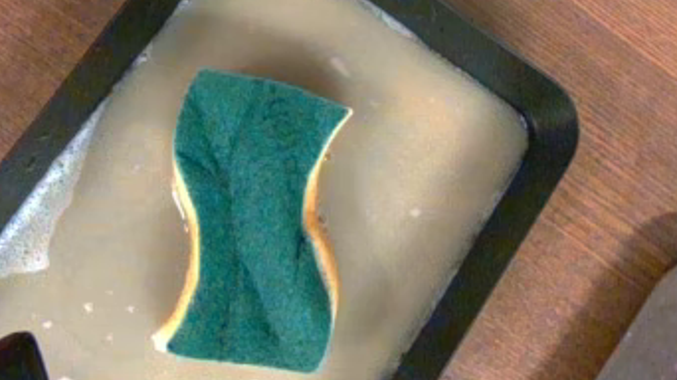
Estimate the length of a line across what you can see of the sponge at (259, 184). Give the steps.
Physical size: about 11.3 cm
Edge pixels: (240, 362), (271, 81)
Apparent size = sqrt((271 - 240)^2 + (362 - 81)^2) = 283 px
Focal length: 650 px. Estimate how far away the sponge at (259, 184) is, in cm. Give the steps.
Distance = focal length * physical size / apparent size = 650 * 11.3 / 283 = 26.0 cm
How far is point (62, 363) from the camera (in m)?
0.266
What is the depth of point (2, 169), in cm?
24.0
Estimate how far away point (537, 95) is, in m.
0.289
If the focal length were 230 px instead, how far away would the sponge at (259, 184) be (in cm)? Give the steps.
Distance = focal length * physical size / apparent size = 230 * 11.3 / 283 = 9.2 cm
